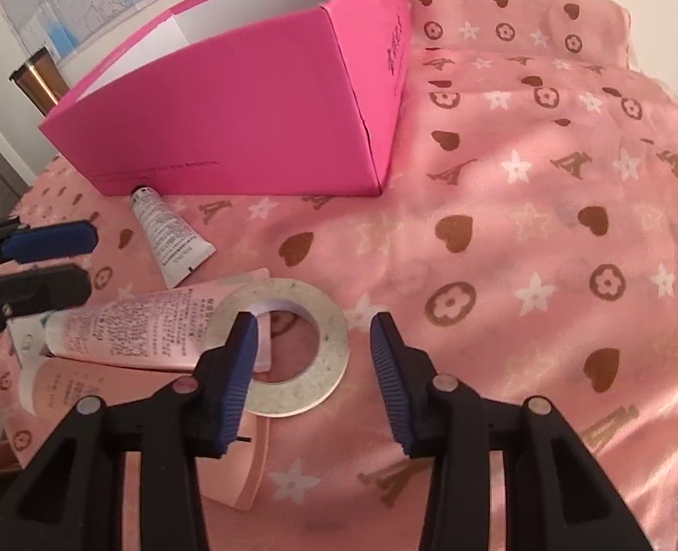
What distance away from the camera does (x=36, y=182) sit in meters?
0.383

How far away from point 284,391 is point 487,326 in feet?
0.275

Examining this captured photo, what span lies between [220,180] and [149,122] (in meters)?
0.061

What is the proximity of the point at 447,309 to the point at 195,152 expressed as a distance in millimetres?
164

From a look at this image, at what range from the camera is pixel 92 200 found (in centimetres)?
27.2

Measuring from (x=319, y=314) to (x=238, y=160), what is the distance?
0.340 ft

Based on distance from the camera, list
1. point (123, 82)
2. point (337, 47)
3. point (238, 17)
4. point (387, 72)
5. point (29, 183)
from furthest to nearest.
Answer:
point (29, 183) → point (238, 17) → point (387, 72) → point (123, 82) → point (337, 47)

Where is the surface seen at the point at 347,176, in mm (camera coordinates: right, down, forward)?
(5, -52, 168)

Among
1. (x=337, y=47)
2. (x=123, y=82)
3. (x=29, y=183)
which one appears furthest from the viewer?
(x=29, y=183)

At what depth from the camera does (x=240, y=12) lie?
28.1 cm

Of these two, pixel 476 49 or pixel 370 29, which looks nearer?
pixel 370 29

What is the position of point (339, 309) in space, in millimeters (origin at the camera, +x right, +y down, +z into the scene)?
(0, 14, 136)

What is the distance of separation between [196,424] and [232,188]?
0.169m

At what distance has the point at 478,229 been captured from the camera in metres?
0.146

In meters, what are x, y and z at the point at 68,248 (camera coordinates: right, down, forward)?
(-0.139, -0.010, 0.130)

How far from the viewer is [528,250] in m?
0.134

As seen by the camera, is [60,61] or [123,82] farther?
[60,61]

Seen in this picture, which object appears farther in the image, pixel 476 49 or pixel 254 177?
pixel 476 49

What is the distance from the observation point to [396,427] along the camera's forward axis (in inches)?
3.27

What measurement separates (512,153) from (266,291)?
0.494 ft

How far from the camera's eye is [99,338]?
139 millimetres

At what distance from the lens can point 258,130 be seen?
0.150 meters

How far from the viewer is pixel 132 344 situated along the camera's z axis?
13.7 centimetres
